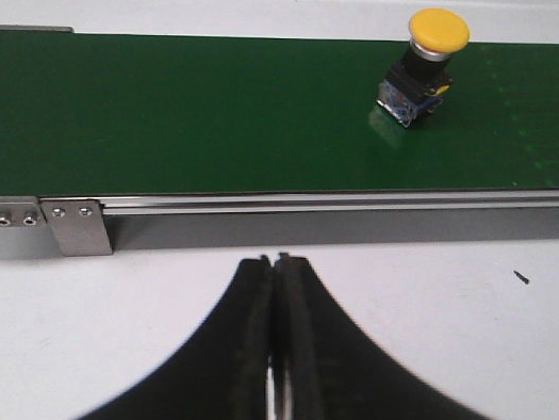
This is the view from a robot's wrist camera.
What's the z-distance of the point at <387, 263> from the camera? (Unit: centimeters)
39.3 centimeters or so.
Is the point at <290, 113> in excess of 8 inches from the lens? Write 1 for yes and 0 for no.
1
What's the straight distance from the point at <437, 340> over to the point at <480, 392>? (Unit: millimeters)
40 millimeters
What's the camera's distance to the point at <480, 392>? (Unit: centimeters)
Roughly 35.1 centimeters.
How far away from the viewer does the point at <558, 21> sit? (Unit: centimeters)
Somewhere near 57.3 centimeters.
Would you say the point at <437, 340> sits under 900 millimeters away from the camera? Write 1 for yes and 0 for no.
1
